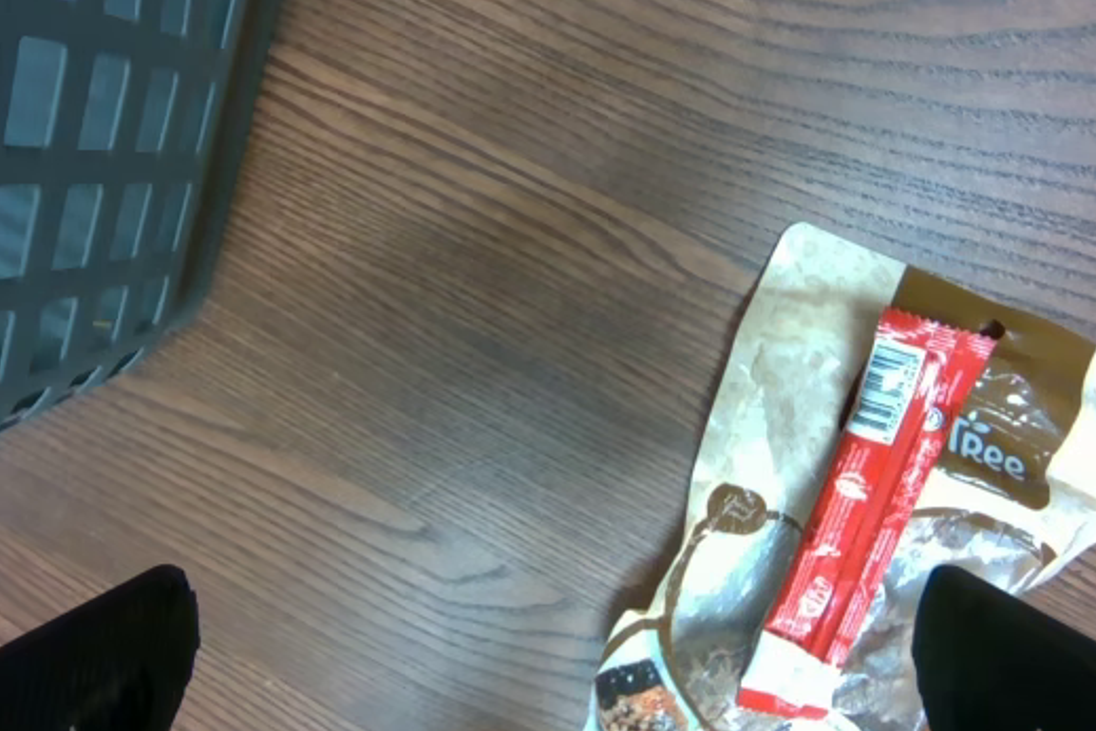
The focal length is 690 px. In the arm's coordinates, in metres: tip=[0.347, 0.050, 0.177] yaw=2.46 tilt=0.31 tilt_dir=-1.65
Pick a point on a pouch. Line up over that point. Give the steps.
Pouch: pixel (795, 383)
Where the gripper would land: (625, 358)
Offset right in the picture ≈ 0.062 m
Offset up in the picture ≈ -0.004 m
Picture right, in the arm's axes = (cos(yaw), sin(yaw)) = (cos(2.46), sin(2.46)) = (-0.777, 0.630)
Picture up, in the arm's axes = (-sin(yaw), cos(yaw)) = (-0.630, -0.777)
Move = offset right × picture right + offset up × picture up = 0.062 × (-0.777, 0.630) + (-0.004) × (-0.630, -0.777) = (-0.046, 0.042) m
Target = tip + move = (0.347, 0.050) + (-0.046, 0.042) = (0.301, 0.092) m
Length of the move = √((-0.046)² + 0.042²) = 0.062 m
Lined up to begin with (within 0.02 m)? 0.062 ≥ 0.02, so no
